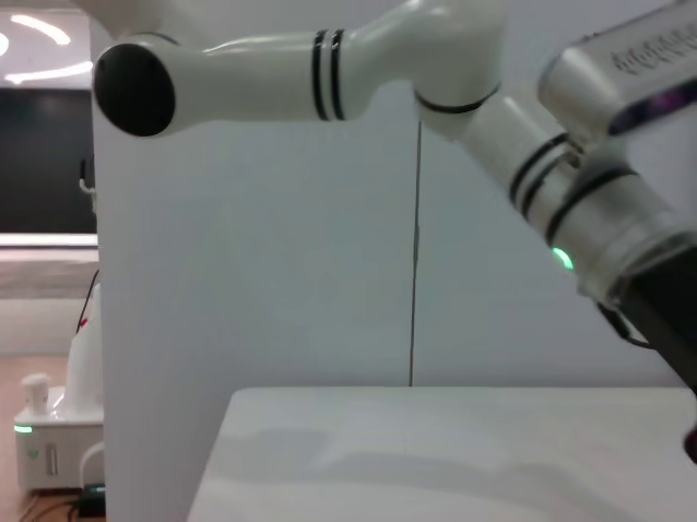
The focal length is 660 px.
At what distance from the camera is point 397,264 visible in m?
0.770

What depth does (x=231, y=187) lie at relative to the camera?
2.428ft

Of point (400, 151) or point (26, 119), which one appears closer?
point (400, 151)

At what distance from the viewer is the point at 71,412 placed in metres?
2.090

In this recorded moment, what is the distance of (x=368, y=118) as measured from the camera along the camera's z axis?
2.409ft

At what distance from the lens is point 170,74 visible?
17.90 inches

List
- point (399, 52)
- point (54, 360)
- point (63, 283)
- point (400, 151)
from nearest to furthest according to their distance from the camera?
point (399, 52), point (400, 151), point (54, 360), point (63, 283)

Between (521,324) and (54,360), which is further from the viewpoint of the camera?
(54,360)

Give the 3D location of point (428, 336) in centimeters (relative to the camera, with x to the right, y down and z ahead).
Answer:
(9.7, 9.2, 79.4)

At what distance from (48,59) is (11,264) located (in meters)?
1.566

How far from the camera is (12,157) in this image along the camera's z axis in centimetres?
467.8

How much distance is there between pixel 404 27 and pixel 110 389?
0.548 m

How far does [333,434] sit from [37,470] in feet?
5.728

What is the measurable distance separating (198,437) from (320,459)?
0.252 metres

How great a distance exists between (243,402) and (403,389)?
19.6 centimetres

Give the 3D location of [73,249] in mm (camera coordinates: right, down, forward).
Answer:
(-1979, -83, 4829)

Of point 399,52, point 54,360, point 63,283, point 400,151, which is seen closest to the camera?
point 399,52

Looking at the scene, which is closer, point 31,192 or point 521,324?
point 521,324

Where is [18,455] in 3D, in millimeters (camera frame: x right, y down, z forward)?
(-1003, 593, 2037)

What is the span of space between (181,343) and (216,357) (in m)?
0.043

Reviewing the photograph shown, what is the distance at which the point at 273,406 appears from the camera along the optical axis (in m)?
0.718

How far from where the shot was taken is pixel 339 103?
0.469 meters

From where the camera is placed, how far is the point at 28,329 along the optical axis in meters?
3.618
